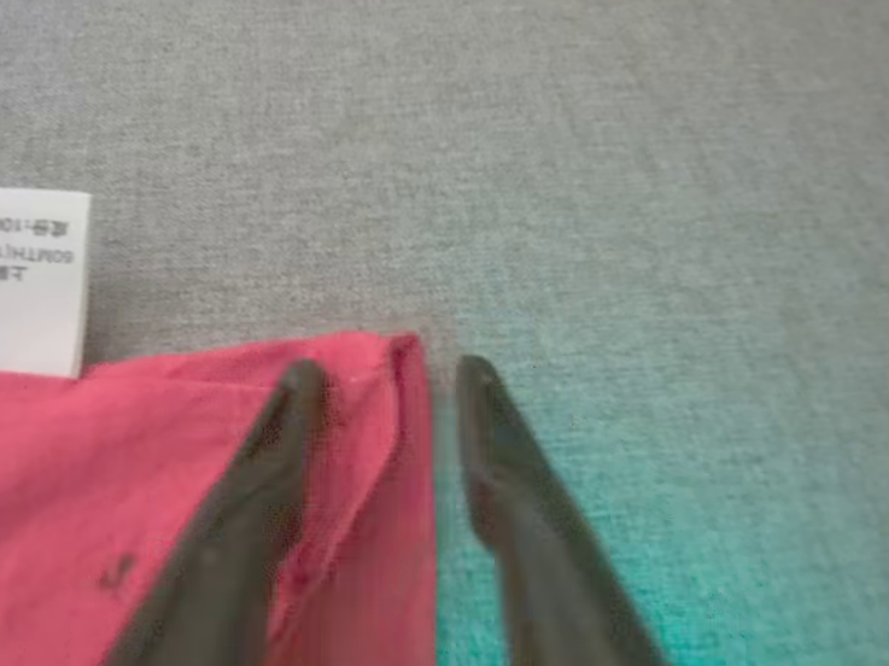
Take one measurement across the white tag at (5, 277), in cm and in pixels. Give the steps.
Physical size ≈ 3.2 cm
Endpoints: (1, 371), (9, 189)
Apparent size = √((9 - 1)² + (371 - 189)²) = 182 px
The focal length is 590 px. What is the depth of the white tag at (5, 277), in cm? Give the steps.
Distance from the camera = focal length × physical size / apparent size = 590 × 3.2 / 182 = 10.4 cm
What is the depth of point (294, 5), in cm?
15.0
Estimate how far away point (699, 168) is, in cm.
12.7
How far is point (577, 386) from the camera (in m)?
0.107
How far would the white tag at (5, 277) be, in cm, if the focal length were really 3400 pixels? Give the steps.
Distance from the camera = focal length × physical size / apparent size = 3400 × 3.2 / 182 = 59.8 cm
